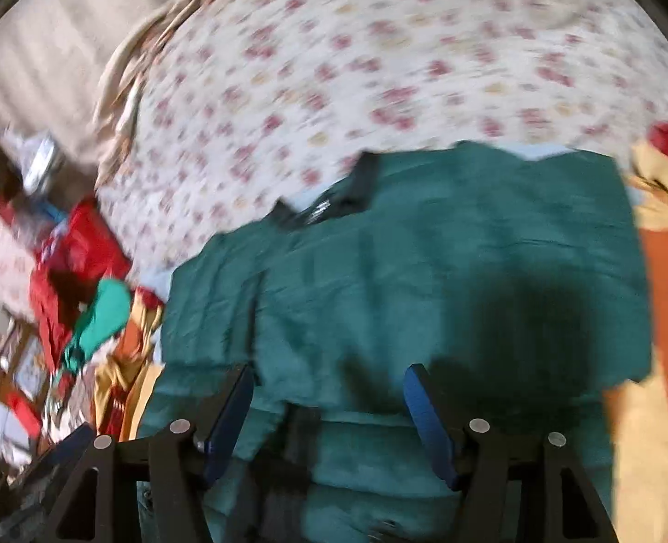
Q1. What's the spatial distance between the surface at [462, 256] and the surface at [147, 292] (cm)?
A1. 58.5 cm

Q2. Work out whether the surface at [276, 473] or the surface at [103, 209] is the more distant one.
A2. The surface at [103, 209]

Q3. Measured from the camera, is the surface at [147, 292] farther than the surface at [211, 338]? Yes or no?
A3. Yes

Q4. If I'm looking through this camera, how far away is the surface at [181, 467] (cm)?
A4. 5.1 cm

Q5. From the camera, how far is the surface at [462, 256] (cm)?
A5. 16.5 cm

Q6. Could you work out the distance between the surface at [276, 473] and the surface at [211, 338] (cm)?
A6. 16.1 cm

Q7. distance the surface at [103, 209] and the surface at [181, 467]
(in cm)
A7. 89.3 cm

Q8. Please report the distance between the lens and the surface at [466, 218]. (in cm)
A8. 18.1 cm

